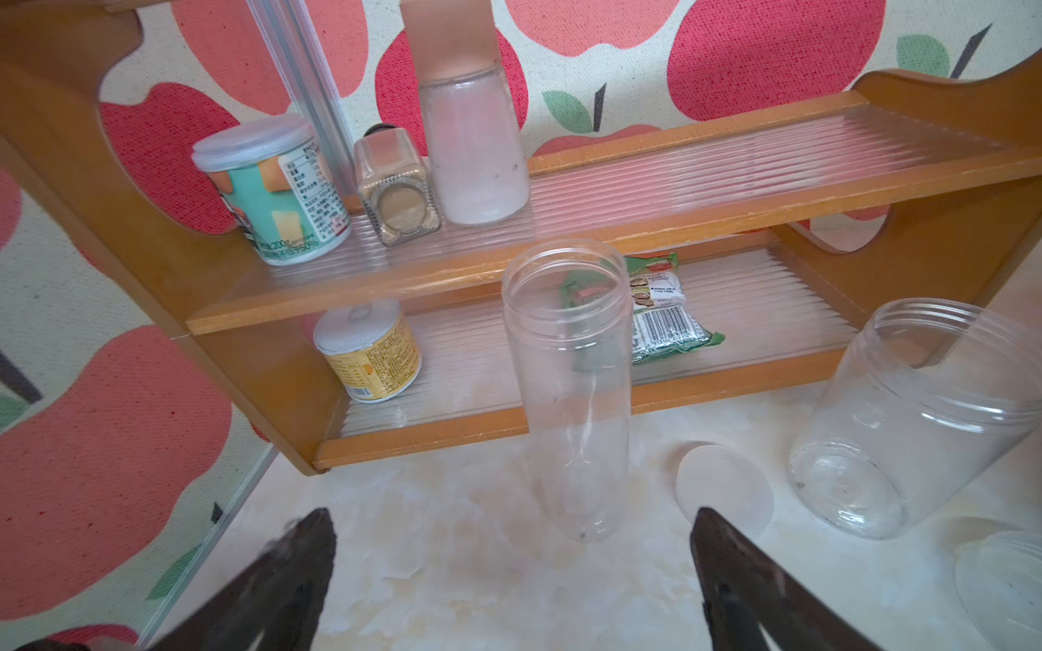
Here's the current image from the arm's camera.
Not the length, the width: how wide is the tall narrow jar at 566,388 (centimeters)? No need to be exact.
5 centimeters
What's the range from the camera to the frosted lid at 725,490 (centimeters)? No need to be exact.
24 centimeters
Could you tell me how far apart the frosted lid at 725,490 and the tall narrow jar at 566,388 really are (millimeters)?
170 millimeters
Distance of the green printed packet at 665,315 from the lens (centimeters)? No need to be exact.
30 centimeters
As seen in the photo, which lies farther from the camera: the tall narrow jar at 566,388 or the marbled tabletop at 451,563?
the marbled tabletop
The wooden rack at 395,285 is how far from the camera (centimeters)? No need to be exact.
20 centimeters
